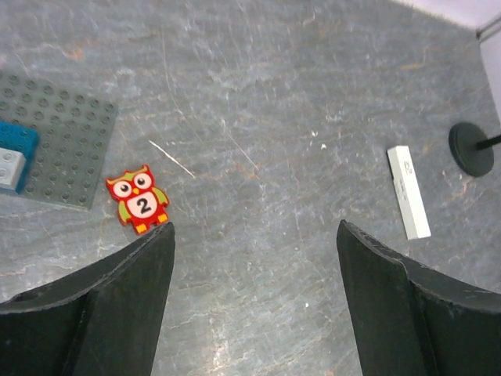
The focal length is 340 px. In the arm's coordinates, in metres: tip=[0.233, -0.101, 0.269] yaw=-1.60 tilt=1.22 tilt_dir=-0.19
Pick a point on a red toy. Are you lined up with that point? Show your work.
Red toy: pixel (142, 199)
Going straight down, the gripper lands at: (162, 271)
Gap right in the image ~ -0.031 m
Gap up in the image ~ 0.074 m
Image right, in the arm's axes = (cos(yaw), sin(yaw)) = (cos(-1.60), sin(-1.60)) = (-0.029, -1.000)
Image up, in the arm's axes = (-sin(yaw), cos(yaw)) = (1.000, -0.029)
Move = gap right * image right + gap up * image up = -0.031 * (-0.029, -1.000) + 0.074 * (1.000, -0.029) = (0.075, 0.029) m
Goal = tip + move = (0.233, -0.101) + (0.075, 0.029) = (0.308, -0.072) m
Length of the move = sqrt(0.075**2 + 0.029**2) = 0.080 m
Lined up (within 0.02 m)? 0.080 >= 0.02, so no
